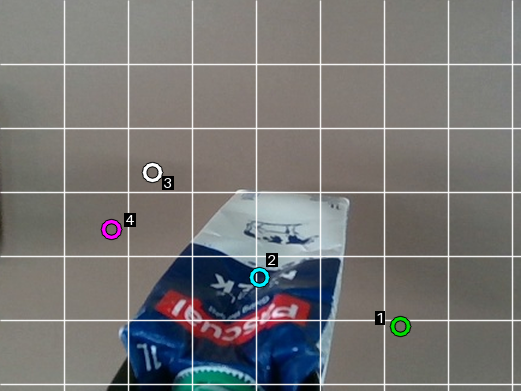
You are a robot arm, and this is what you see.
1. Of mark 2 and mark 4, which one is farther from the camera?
mark 4
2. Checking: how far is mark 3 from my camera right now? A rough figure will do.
53 cm
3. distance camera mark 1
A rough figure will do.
57 cm
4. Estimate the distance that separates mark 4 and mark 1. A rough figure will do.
37 cm
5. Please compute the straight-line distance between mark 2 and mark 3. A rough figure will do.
37 cm
